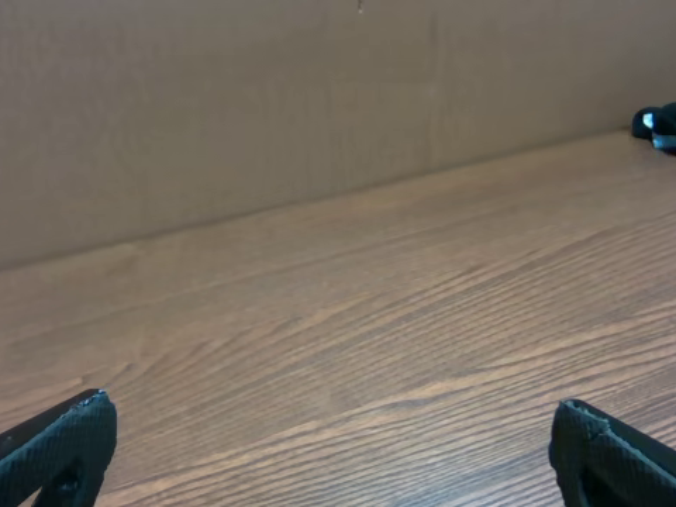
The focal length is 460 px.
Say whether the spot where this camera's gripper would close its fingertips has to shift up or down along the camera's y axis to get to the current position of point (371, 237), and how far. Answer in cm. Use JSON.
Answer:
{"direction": "up", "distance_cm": 5.3}

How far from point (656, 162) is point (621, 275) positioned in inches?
12.47

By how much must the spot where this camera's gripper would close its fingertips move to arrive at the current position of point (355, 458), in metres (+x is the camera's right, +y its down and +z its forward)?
(0.012, 0.092, 0.185)

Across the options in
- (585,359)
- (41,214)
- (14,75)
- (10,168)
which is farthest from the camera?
(41,214)

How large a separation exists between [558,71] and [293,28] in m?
0.407

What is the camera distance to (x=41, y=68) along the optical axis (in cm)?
46.9

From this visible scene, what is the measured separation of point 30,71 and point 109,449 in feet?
1.690

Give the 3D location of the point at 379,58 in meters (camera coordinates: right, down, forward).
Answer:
(0.052, -0.245, 0.575)

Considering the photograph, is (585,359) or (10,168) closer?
(585,359)

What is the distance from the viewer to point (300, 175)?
0.623 metres

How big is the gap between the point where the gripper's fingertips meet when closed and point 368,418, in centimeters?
22.6

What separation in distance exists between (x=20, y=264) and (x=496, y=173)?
2.113ft

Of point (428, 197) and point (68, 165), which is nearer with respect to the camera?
point (68, 165)

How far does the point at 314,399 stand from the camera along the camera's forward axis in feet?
1.070

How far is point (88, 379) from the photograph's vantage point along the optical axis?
1.216 ft

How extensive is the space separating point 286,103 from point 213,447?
0.412 metres

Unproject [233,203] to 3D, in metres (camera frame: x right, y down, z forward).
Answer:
(-0.140, -0.067, 0.613)

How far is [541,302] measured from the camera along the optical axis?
1.290 ft

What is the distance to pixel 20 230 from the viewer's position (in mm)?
546

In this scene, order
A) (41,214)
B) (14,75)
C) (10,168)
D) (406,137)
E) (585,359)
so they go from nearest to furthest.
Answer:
(585,359)
(14,75)
(10,168)
(41,214)
(406,137)

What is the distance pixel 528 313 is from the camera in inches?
15.11

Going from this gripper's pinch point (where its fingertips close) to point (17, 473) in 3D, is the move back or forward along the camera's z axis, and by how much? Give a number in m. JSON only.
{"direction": "back", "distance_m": 0.028}

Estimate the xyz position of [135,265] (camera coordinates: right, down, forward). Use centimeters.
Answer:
(-23.7, 1.4, 53.5)

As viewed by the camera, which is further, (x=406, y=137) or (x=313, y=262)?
(x=406, y=137)

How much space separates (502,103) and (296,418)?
22.03 inches

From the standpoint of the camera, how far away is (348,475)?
0.271 metres

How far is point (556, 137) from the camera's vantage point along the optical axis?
0.737 meters
